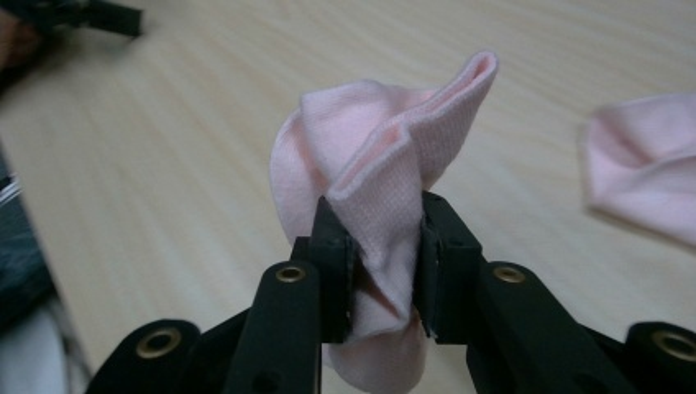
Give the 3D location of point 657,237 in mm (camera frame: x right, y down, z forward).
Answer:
(166, 21, 188)

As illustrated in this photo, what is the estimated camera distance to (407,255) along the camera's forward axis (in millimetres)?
90

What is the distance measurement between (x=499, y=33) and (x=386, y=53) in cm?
8.7

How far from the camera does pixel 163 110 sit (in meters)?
0.320

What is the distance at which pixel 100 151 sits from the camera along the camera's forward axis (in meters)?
0.315

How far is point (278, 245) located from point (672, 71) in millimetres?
275

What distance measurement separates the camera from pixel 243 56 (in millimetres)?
328

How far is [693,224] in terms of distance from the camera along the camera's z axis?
178mm

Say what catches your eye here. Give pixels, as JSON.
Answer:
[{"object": "cloth", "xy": [386, 187]}]

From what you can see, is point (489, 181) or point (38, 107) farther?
point (38, 107)

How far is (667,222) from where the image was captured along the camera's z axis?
0.601 feet

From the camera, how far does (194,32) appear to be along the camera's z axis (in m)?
0.361

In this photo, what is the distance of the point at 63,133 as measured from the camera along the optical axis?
33.8 cm

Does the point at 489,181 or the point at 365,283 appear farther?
the point at 489,181

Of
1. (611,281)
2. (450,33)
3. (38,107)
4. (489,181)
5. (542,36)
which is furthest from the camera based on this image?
(38,107)

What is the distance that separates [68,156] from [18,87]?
0.493 feet

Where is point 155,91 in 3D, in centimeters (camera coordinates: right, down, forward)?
(-18.1, -10.1, 33.4)

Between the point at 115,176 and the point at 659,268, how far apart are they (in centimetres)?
37.7
